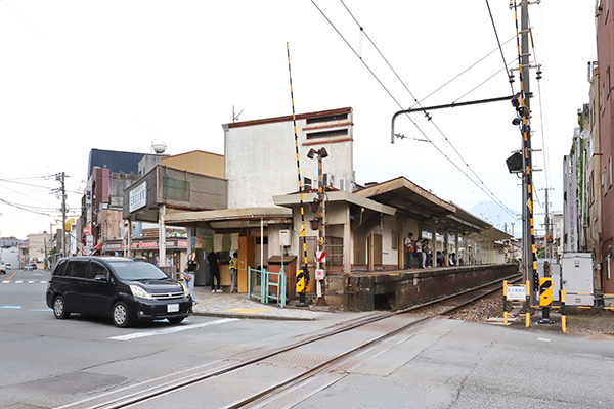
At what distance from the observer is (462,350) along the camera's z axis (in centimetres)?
939

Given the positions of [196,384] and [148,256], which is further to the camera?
[148,256]

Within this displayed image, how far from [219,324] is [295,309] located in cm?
338

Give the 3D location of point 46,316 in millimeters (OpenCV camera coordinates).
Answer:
(-6936, 2984, 14422)

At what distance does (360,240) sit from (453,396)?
555 inches

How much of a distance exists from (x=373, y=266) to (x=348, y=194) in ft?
18.8

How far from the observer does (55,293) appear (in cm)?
1379

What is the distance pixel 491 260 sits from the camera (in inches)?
2633

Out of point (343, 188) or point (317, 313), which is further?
point (343, 188)

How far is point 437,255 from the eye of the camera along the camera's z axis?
3438cm

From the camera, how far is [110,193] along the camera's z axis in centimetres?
6794

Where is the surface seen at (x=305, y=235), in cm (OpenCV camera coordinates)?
(-5, 97, 1677)

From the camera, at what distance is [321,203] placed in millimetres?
15672

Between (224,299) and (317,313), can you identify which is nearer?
(317,313)

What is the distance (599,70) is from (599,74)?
0.22 metres

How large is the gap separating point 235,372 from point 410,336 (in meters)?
4.61

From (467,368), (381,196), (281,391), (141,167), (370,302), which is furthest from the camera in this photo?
(141,167)

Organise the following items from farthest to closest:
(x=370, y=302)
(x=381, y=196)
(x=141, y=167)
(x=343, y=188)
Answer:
(x=141, y=167)
(x=343, y=188)
(x=381, y=196)
(x=370, y=302)

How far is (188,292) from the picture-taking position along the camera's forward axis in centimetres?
1309

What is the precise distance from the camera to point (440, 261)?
3341cm

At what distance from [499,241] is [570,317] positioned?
55518 mm

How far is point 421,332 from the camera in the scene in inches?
449

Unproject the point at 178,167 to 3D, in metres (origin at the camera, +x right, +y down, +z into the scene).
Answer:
(-7.86, -2.29, 33.16)
